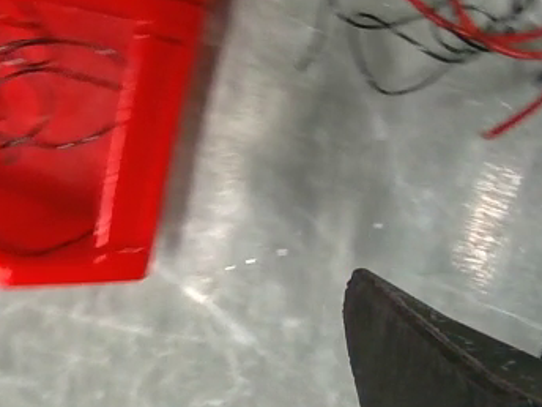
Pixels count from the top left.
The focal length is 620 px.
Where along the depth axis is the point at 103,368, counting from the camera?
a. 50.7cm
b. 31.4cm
b

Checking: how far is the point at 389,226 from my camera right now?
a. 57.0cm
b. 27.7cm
b

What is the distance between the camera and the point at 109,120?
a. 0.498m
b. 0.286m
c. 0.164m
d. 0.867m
b

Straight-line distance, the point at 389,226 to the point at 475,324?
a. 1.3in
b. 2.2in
b

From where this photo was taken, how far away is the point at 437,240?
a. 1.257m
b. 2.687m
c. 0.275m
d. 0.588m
c

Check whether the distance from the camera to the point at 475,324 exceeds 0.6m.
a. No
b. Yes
a

